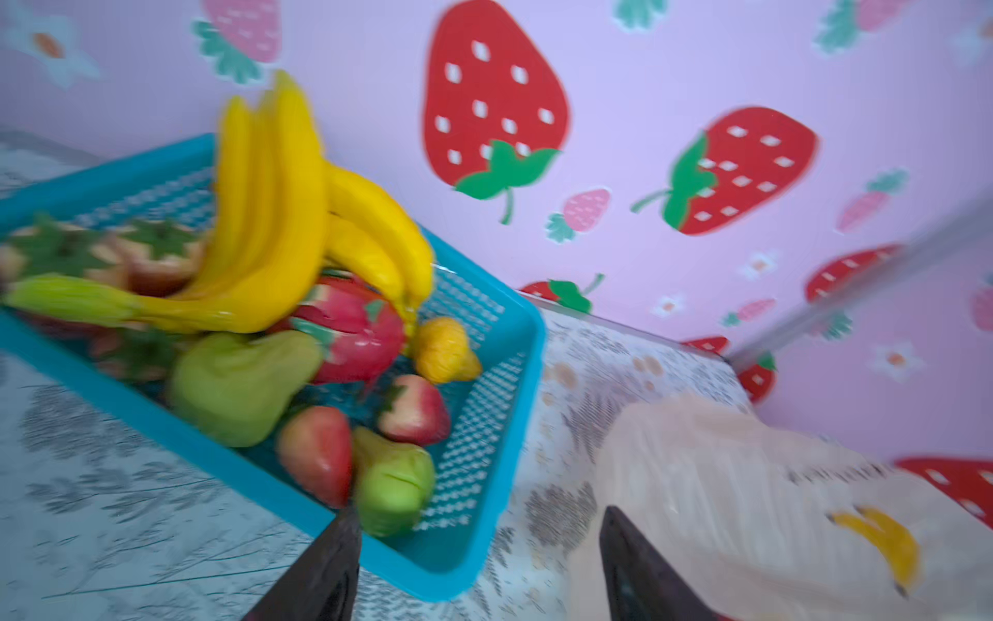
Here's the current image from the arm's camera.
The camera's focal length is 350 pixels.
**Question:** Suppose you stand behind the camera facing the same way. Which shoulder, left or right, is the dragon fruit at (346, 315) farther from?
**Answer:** right

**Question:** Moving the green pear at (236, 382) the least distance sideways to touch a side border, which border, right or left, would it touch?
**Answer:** left

